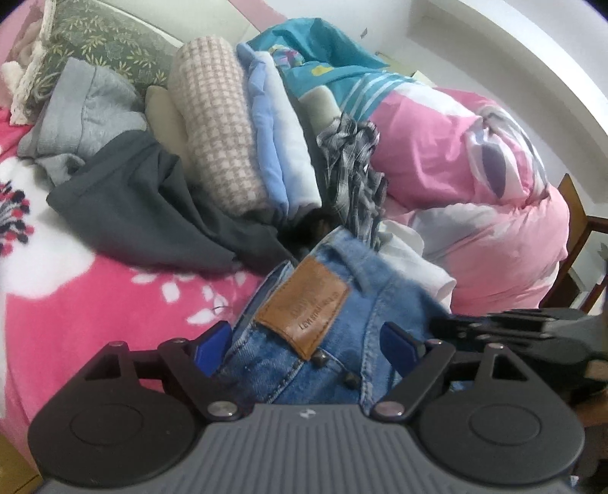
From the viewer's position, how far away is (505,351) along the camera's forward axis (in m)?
0.08

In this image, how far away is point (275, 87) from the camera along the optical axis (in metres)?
0.33

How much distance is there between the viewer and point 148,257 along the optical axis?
0.18 metres

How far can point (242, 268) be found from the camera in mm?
288

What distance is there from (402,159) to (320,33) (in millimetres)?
410

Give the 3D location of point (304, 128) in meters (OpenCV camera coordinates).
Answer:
(-0.001, -0.170, 0.341)

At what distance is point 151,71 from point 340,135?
0.32 meters

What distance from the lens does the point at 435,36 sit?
6.241ft

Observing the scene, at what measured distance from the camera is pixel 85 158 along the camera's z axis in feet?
0.61

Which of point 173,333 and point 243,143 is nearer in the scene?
point 173,333

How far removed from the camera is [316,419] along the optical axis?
57 mm

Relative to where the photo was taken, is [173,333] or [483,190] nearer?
[173,333]

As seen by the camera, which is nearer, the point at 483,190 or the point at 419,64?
the point at 483,190

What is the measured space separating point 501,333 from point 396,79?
1.978ft

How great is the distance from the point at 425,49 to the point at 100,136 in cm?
292.2

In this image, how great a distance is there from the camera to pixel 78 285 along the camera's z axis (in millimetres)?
135

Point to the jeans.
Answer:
[322, 330]

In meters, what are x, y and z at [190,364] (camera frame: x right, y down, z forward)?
(-0.035, 0.033, 0.079)
